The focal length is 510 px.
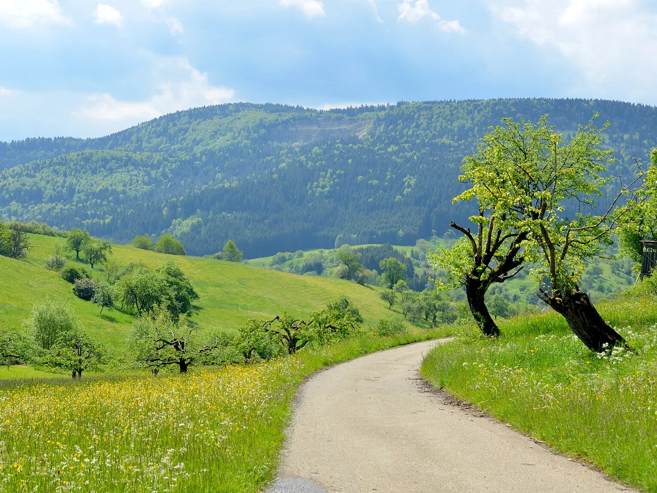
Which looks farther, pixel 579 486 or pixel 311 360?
pixel 311 360

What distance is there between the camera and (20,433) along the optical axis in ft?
33.3

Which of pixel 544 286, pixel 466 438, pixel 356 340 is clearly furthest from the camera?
pixel 356 340

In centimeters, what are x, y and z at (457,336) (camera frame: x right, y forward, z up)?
(657, 2619, -460)

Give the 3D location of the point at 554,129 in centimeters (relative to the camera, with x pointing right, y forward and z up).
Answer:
(1162, 2628, 600)

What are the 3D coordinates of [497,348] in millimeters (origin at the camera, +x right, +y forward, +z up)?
(6208, 18885, -3742)

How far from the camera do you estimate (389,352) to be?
30.2 meters

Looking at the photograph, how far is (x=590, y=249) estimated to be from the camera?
79.3 feet

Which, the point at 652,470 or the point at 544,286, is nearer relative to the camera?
the point at 652,470

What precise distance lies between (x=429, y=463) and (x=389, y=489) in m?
1.50

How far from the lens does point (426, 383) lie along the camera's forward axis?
59.7 feet

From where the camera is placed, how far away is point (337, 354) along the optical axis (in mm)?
26869

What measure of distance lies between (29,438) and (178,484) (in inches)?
177

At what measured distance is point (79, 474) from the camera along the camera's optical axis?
7003 millimetres

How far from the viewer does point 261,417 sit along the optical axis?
11822 mm

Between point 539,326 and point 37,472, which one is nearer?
point 37,472

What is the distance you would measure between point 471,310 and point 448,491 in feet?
65.7

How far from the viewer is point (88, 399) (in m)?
15.8

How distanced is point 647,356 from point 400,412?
667 centimetres

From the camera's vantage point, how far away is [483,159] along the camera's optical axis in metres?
28.3

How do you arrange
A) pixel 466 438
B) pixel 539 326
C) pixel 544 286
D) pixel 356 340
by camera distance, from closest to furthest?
1. pixel 466 438
2. pixel 544 286
3. pixel 539 326
4. pixel 356 340

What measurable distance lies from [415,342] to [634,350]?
23.9 m

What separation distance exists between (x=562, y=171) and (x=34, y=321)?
235 ft
